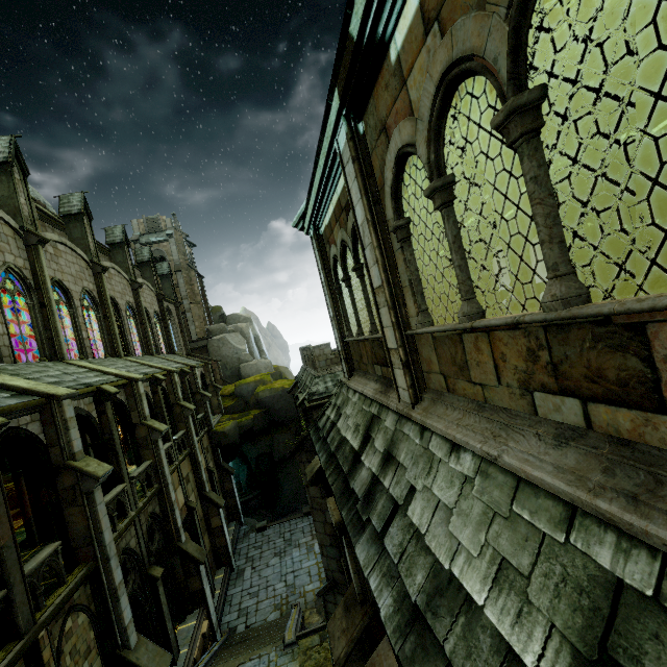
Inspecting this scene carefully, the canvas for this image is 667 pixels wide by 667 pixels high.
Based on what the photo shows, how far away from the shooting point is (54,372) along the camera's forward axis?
13.8 m

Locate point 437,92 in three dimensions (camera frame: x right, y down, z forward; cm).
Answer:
(81, -189, 262)

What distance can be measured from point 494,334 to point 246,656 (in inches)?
703

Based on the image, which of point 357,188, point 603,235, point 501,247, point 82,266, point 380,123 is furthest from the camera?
point 82,266

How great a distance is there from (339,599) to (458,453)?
9.32 meters

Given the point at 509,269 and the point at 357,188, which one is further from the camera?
the point at 509,269

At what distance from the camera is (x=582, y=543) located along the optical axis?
177cm

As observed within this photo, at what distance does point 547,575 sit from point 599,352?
50.7 inches

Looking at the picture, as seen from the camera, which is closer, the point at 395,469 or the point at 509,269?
the point at 395,469

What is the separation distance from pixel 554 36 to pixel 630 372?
6.15 ft

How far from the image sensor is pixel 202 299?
44.7 m

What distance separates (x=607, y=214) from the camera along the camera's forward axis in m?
9.34

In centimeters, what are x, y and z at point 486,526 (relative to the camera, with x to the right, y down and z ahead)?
(111, 141, 243)

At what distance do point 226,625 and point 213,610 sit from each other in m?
1.99

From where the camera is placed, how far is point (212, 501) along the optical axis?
22375 millimetres

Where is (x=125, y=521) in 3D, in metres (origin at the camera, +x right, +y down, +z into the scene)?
(-8.11, 7.34, 13.02)

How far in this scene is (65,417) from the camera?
423 inches

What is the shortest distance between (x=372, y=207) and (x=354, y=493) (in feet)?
12.9

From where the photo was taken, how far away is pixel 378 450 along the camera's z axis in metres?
4.75

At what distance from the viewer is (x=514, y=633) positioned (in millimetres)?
1918

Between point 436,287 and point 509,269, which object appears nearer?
point 436,287

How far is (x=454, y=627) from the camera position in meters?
2.27

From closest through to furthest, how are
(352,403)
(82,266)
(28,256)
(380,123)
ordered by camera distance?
1. (380,123)
2. (352,403)
3. (28,256)
4. (82,266)
